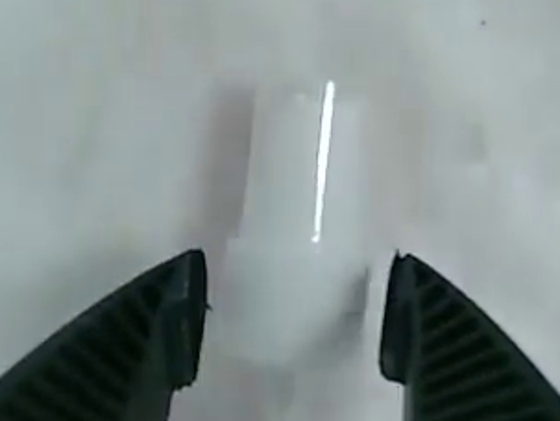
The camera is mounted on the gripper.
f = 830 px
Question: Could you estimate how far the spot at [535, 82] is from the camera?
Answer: 0.139 metres

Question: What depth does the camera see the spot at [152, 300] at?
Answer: 0.125 metres

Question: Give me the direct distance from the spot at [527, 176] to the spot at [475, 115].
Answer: 0.013 metres

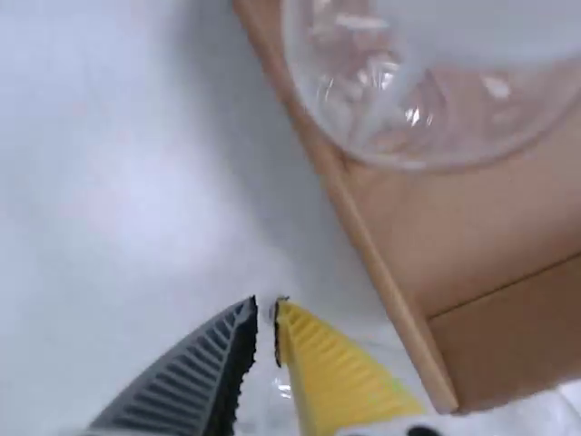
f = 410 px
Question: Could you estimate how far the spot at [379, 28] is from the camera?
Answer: 0.129 metres

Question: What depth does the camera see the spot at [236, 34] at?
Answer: 0.135 metres

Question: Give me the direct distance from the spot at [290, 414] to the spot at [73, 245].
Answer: 0.107 metres

